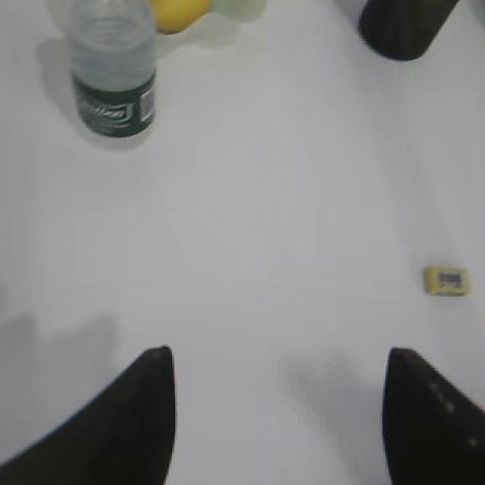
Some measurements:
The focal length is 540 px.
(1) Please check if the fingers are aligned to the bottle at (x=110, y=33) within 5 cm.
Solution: nope
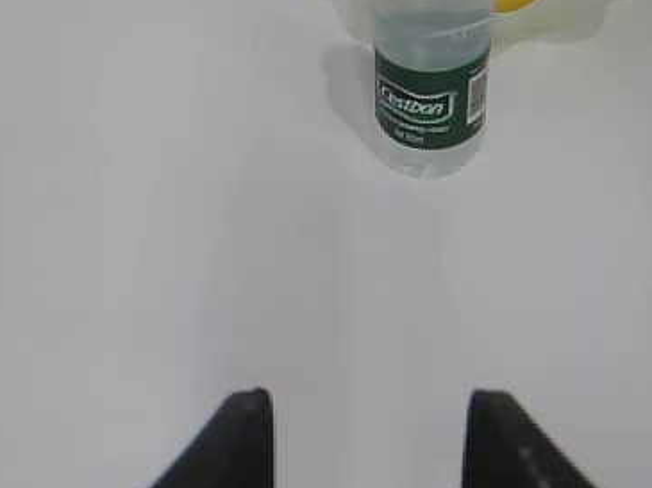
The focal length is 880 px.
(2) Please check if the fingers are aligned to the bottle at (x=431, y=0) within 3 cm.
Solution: nope
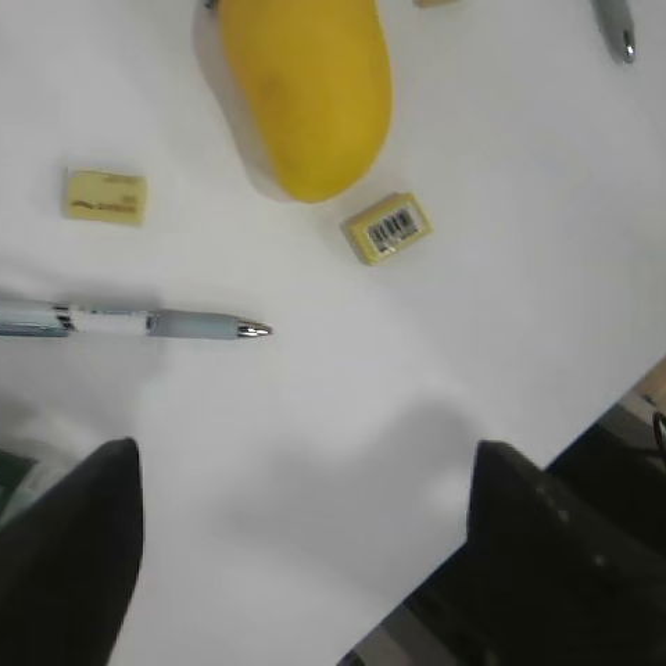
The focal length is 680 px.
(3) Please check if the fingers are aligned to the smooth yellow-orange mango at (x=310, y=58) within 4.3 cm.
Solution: nope
